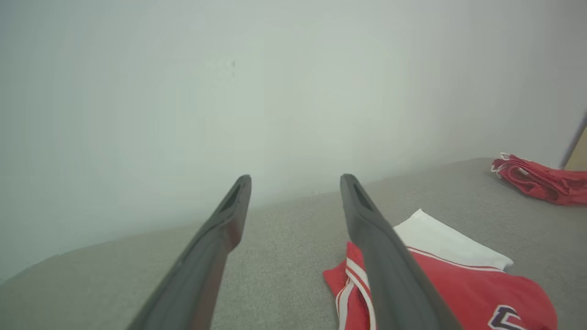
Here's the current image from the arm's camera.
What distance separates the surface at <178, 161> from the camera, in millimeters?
480 millimeters.
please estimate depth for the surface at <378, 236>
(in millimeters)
74 millimeters.
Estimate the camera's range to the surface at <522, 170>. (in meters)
0.417 meters.
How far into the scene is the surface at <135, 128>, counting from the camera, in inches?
16.9 inches.
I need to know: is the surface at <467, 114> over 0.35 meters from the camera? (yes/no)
Yes.
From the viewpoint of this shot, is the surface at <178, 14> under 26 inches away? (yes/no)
Yes.
